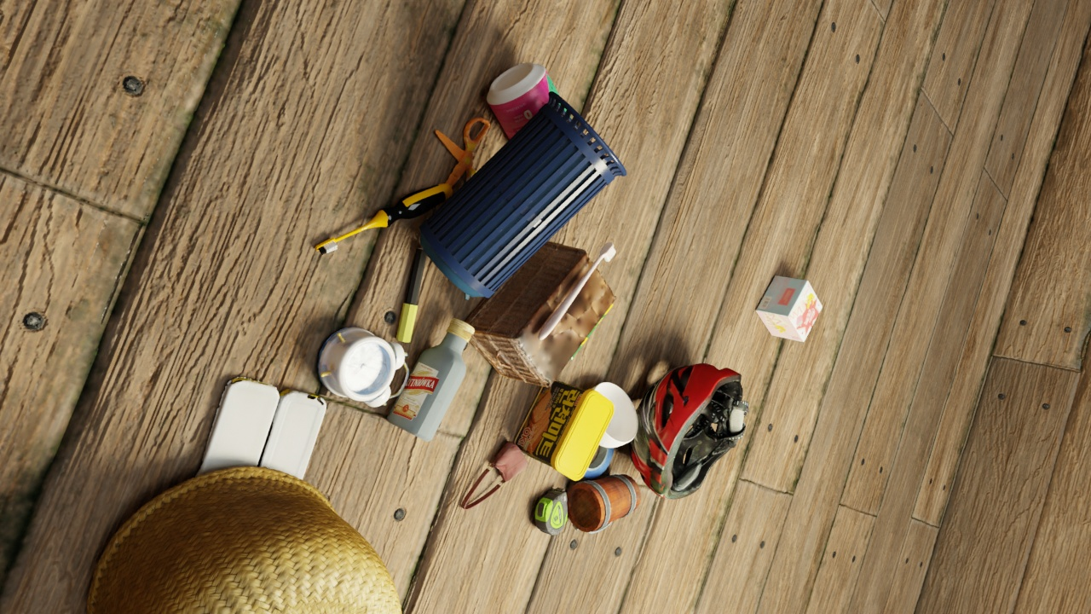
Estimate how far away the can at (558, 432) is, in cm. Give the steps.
Edges: (591, 388), (549, 465)
Actual size across the line of sight ≈ 13.4 cm
Size in pixels = sqrt((591 - 549)^2 + (465 - 388)^2) = 88 px
Focal length ≈ 780 px
Depth = focal length * actual size / size in pixels = 780 * 13.4 / 88 = 118.8 cm
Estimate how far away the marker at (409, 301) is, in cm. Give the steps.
Edges: (422, 250), (401, 342)
Actual size across the line of sight ≈ 12.5 cm
Size in pixels = sqrt((422 - 401)^2 + (342 - 250)^2) = 94 px
Depth = focal length * actual size / size in pixels = 780 * 12.5 / 94 = 103.7 cm
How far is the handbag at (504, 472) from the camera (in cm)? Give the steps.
Edges: (517, 445), (466, 509)
Actual size across the line of sight ≈ 12.3 cm
Size in pixels = sqrt((517 - 466)^2 + (509 - 445)^2) = 82 px
Depth = focal length * actual size / size in pixels = 780 * 12.3 / 82 = 117.0 cm
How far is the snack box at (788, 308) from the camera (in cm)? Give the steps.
Edges: (805, 279), (774, 336)
Actual size across the line of sight ≈ 13.1 cm
Size in pixels = sqrt((805 - 774)^2 + (336 - 279)^2) = 65 px
Depth = focal length * actual size / size in pixels = 780 * 13.1 / 65 = 157.2 cm
